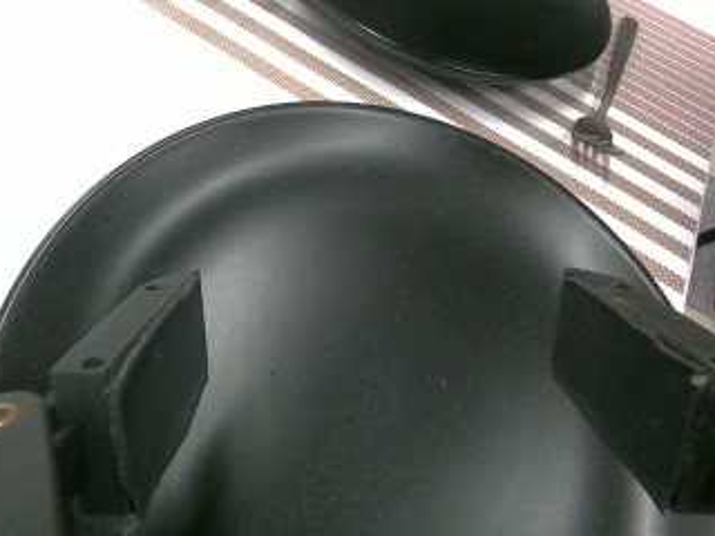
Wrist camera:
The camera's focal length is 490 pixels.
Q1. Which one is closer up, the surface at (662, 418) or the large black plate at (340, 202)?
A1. surface at (662, 418)

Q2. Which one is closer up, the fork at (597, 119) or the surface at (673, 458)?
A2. surface at (673, 458)

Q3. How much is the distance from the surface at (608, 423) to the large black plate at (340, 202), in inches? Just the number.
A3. 4.8

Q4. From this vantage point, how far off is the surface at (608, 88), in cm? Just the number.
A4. 30.9

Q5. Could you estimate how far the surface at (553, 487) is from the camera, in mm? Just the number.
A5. 150

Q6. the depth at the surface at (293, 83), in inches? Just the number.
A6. 9.5

